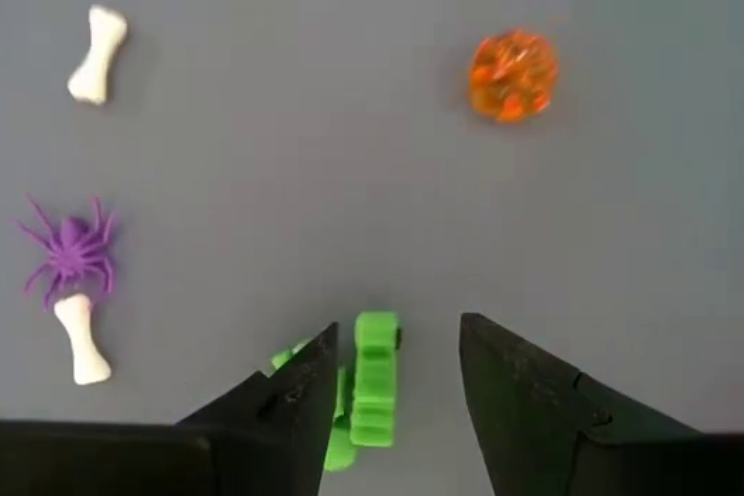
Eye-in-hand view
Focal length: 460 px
[request] Would the orange pumpkin make it through a 0.05 metres-wide passage?
[reply] Yes
[request] The orange pumpkin is how far from the camera?
[reply] 0.122 metres
[request] Judging from the image, how far is the orange pumpkin located at (512, 75) from the purple spider located at (68, 250)?
[reply] 0.131 metres
[request] Could you estimate how far the purple spider is from the camera?
[reply] 0.126 metres
